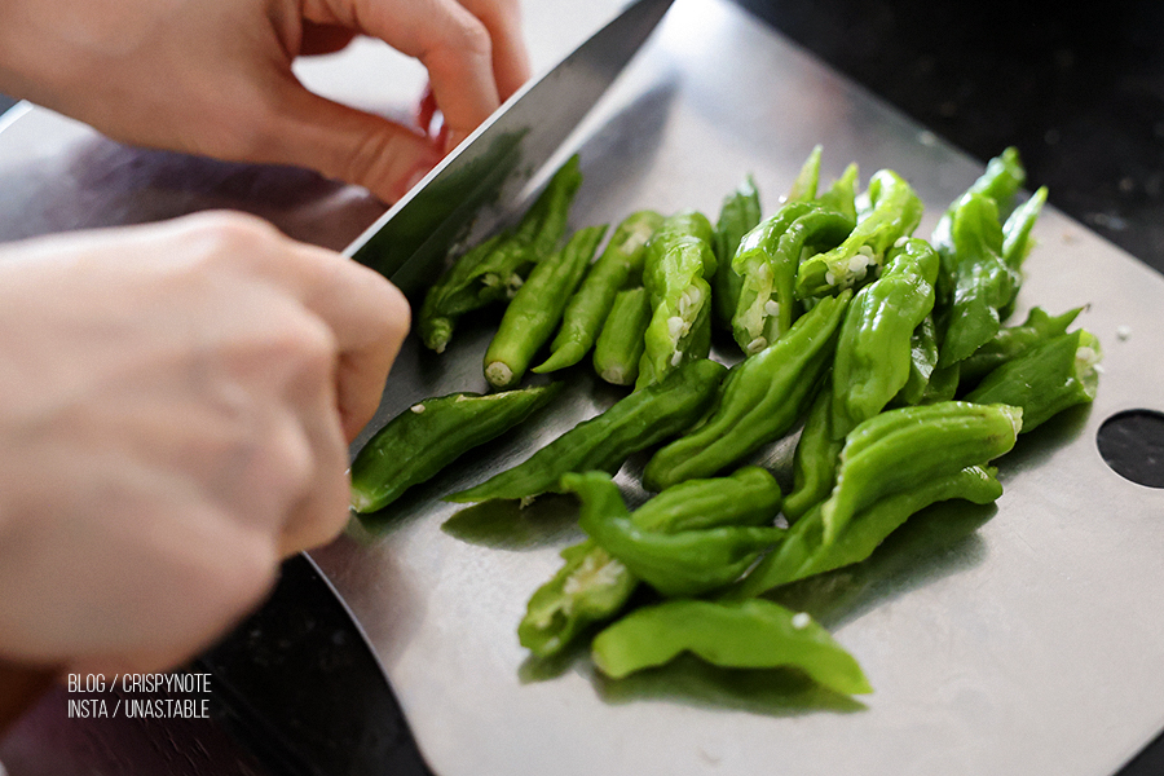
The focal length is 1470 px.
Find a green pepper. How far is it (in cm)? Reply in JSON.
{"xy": [728, 640], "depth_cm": 38.7}
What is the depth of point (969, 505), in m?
0.441
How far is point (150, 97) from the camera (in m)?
0.509
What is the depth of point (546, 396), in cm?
45.6
